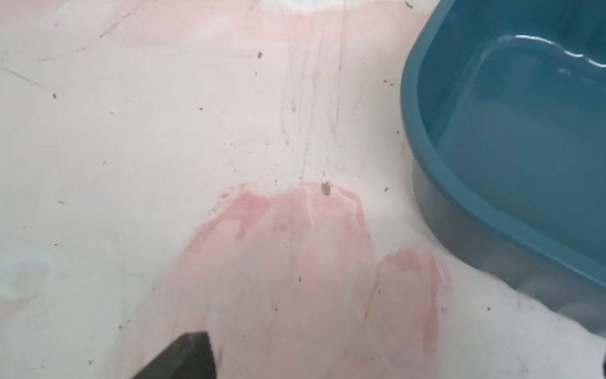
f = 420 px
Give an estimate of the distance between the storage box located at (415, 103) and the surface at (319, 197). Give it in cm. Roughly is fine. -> 8 centimetres or so.
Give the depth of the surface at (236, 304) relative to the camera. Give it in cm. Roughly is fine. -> I'd estimate 18 centimetres.
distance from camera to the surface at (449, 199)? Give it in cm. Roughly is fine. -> It's 12 centimetres away.
